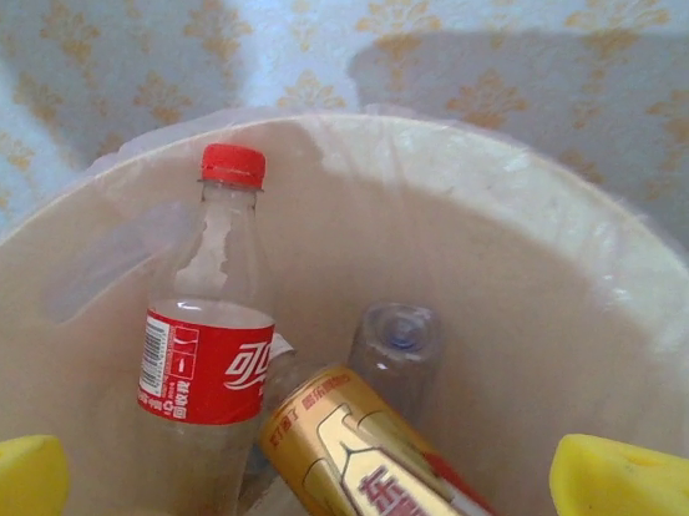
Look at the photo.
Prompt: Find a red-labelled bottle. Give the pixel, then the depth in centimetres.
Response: column 206, row 368, 21 centimeters

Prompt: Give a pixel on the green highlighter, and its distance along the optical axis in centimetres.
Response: I don't see the green highlighter anywhere in the frame.

